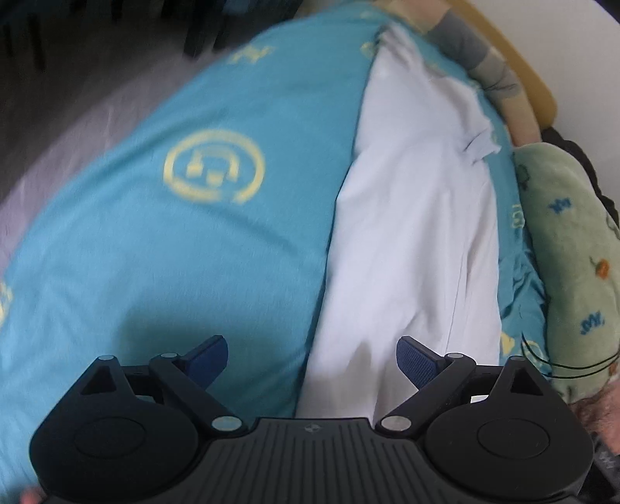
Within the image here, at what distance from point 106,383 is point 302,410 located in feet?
0.40

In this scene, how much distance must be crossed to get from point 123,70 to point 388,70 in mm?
745

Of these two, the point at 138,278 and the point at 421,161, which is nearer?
the point at 138,278

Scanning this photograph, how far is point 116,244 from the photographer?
0.15 m

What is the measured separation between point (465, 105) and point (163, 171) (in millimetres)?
403

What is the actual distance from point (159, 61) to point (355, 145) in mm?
787

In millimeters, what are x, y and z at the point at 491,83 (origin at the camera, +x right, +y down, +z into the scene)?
(499, -516, 566)

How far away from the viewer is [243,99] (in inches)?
8.58

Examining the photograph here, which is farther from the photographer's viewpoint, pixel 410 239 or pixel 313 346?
pixel 410 239

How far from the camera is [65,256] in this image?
134mm

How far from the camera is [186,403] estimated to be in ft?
0.22

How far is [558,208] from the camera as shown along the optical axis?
16.01 inches

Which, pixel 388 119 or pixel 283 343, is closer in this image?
pixel 283 343

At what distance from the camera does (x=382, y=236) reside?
0.768ft

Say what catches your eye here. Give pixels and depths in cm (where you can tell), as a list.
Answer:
- teal bedspread (174, 252): 16.4 cm
- white garment (419, 233): 25.8 cm
- green patterned cushion (574, 252)

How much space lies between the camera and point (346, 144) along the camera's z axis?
0.848 ft

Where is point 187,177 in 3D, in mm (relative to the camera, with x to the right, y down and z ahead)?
(-85, -63, 179)

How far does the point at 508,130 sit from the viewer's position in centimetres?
60.9
